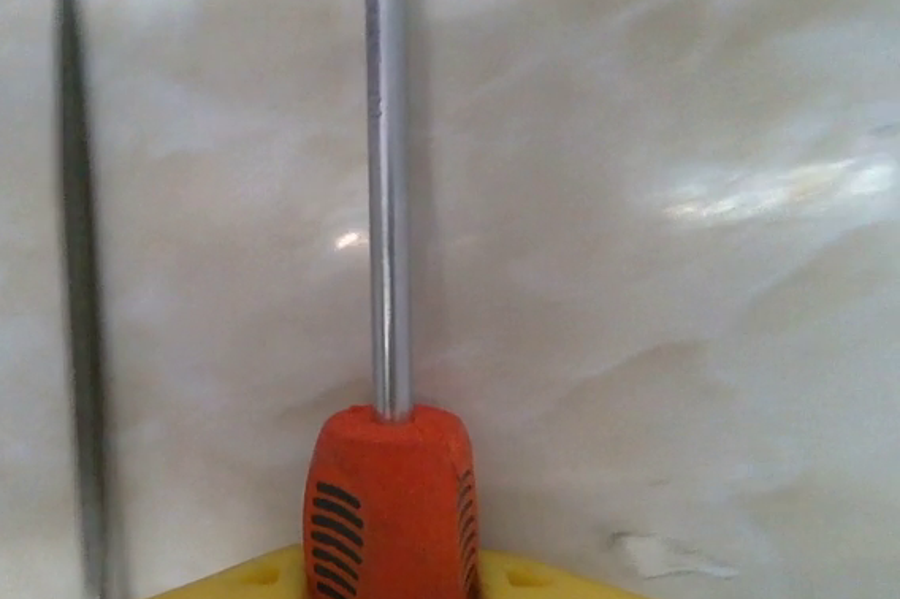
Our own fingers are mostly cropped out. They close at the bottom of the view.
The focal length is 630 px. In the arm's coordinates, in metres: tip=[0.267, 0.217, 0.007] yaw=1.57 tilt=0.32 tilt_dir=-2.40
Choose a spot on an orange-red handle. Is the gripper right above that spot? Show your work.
Orange-red handle: at (390, 501)
Spot straight below the gripper: (397, 576)
Error right in the picture: about 0.004 m
Error up in the picture: about 0.021 m
Picture right, in the arm's axes = (cos(yaw), sin(yaw)) = (cos(1.57), sin(1.57)) = (0.001, 1.000)
Picture up, in the arm's axes = (-sin(yaw), cos(yaw)) = (-1.000, 0.001)
Move = error right * picture right + error up * picture up = 0.004 * (0.001, 1.000) + 0.021 * (-1.000, 0.001) = (-0.021, 0.004) m
Goal = tip + move = (0.267, 0.217) + (-0.021, 0.004) = (0.246, 0.221) m
Length of the move = sqrt((-0.021)^2 + 0.004^2) = 0.021 m
Lined up (within 0.02 m)? 0.021 >= 0.02, so no
